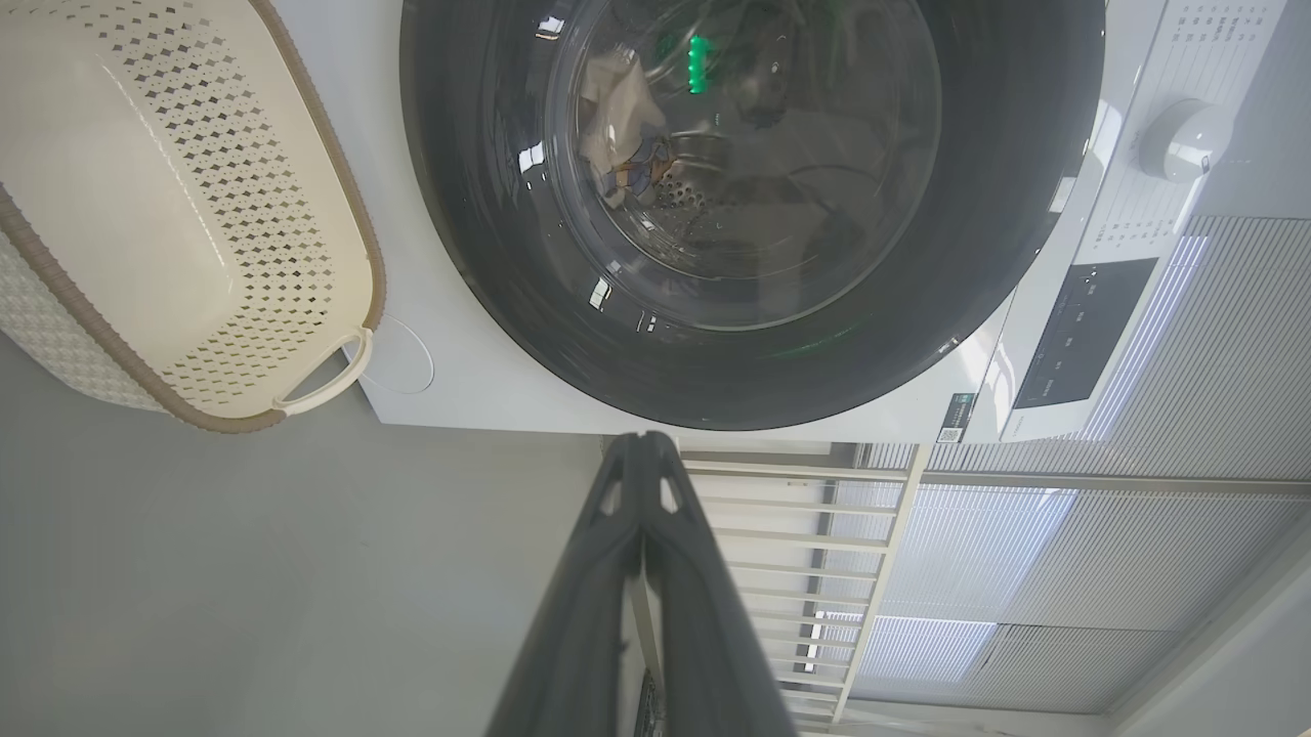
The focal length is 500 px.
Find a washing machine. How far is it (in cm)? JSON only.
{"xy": [771, 218], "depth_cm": 43.1}
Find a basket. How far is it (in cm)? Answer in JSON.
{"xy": [193, 262], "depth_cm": 39.8}
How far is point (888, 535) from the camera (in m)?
1.288
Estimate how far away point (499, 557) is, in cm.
93.5
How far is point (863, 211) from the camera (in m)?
0.386
